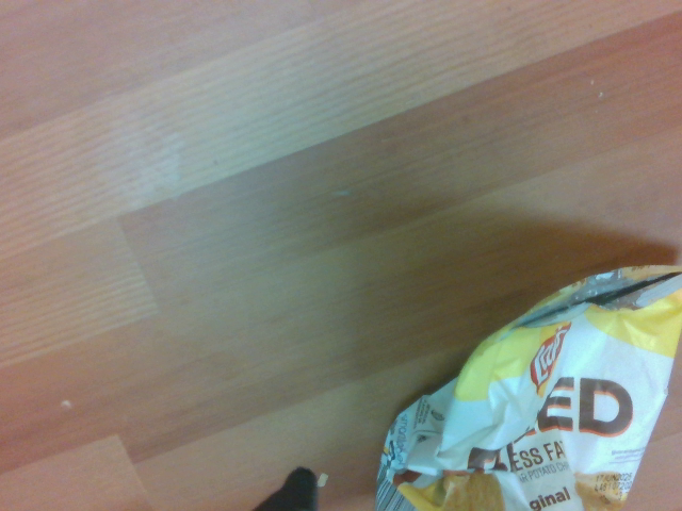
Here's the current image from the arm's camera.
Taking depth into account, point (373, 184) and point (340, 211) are 1.5 cm apart.
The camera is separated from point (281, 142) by 23.0 cm.
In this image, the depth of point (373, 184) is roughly 23.4 cm.
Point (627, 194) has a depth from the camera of 23.7 cm.
